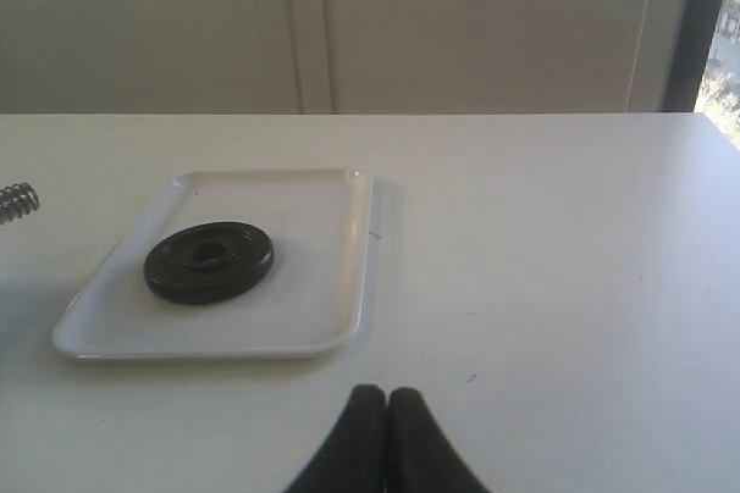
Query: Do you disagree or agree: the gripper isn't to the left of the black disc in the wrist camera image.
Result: agree
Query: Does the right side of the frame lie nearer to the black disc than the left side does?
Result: no
